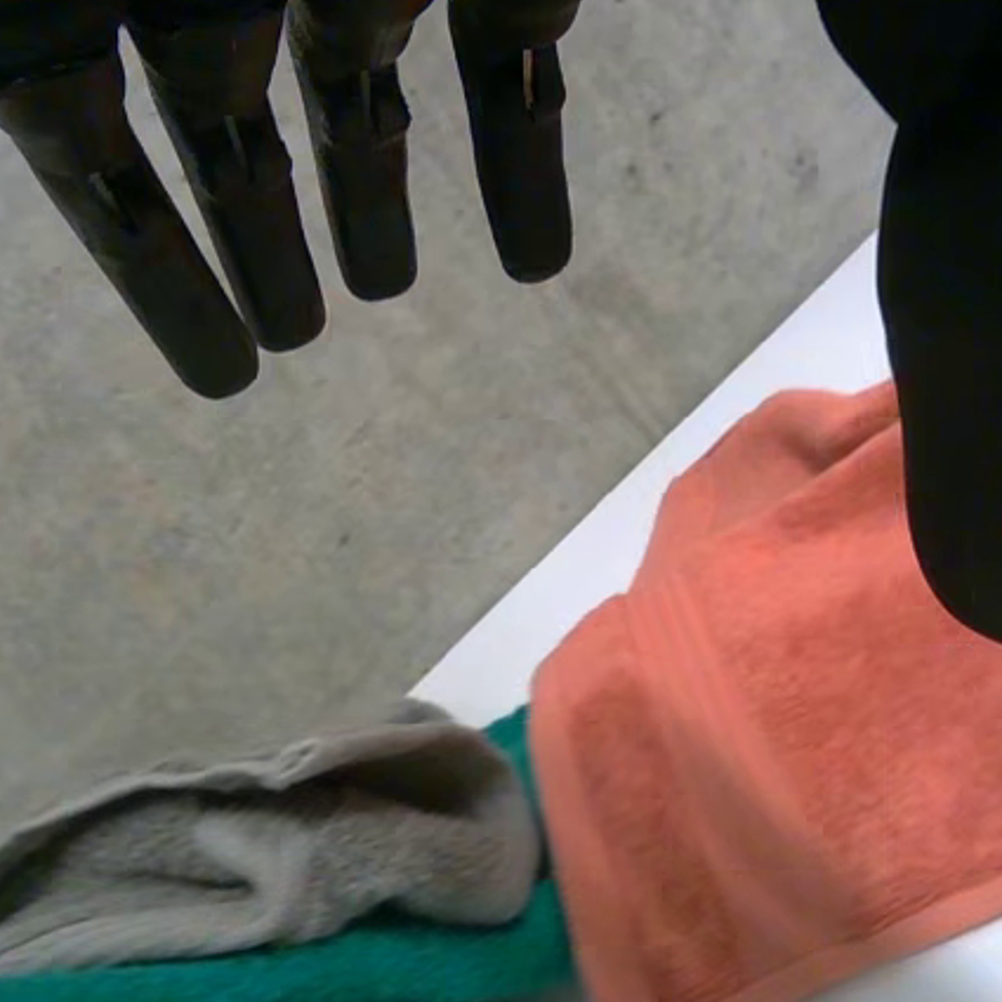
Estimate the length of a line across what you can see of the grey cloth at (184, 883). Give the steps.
Actual size ≈ 5.1 cm
Endpoints: (168, 764), (194, 956)
Size in the image = √((194 − 168)² + (956 − 764)²) = 194 px
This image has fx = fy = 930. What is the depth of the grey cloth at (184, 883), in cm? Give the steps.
Distance = focal length × actual size / size in the image = 930 × 5.1 / 194 = 24.4 cm
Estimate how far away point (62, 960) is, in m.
0.215
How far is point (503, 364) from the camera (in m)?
0.604
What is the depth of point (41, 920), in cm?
23.7
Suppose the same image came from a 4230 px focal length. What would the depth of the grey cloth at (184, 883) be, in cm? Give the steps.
Distance = focal length × actual size / size in the image = 4230 × 5.1 / 194 = 111.2 cm
